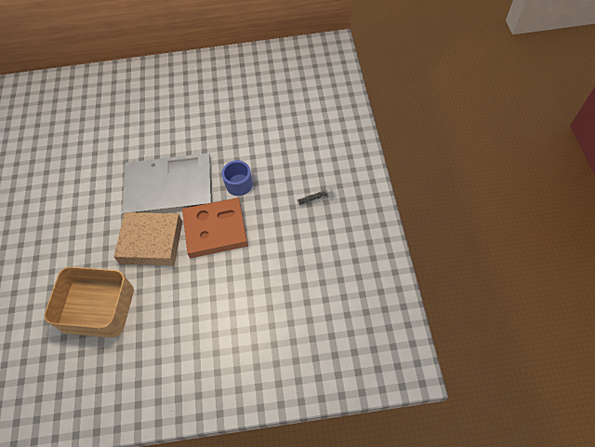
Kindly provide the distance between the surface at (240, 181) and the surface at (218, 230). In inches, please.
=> 4.7
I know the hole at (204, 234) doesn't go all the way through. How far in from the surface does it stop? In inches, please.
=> 0.3
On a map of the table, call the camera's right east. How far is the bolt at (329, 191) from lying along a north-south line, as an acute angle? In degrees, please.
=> 75
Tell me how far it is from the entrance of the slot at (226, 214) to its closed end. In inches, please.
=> 0.3
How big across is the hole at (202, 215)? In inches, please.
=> 0.8
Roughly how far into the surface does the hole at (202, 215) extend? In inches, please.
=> 0.3
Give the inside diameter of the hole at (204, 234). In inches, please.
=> 0.6
